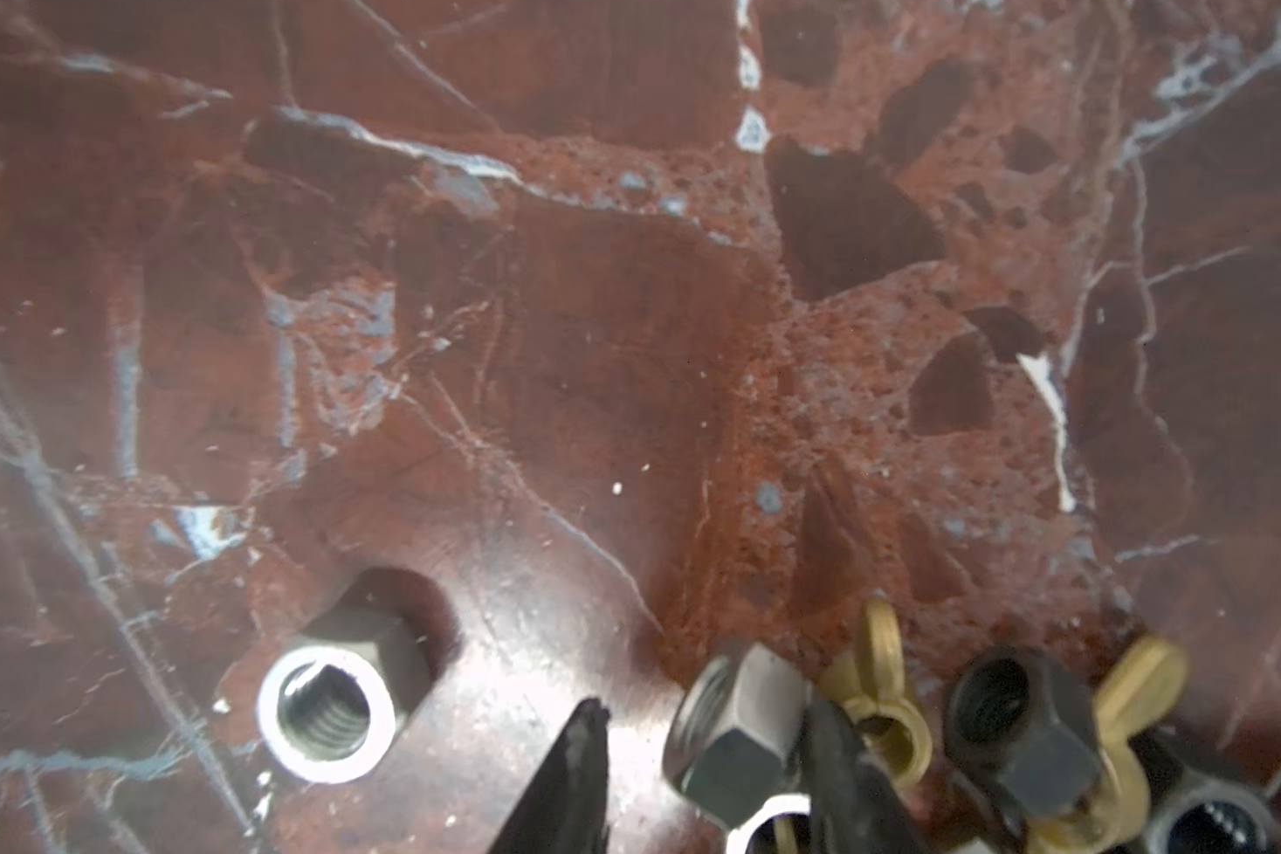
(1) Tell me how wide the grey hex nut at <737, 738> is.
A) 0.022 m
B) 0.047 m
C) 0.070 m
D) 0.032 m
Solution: A)
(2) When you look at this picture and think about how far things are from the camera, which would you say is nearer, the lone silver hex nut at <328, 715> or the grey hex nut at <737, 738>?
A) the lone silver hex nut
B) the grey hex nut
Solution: B)
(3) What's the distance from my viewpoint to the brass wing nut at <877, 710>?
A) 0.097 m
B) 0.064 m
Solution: A)
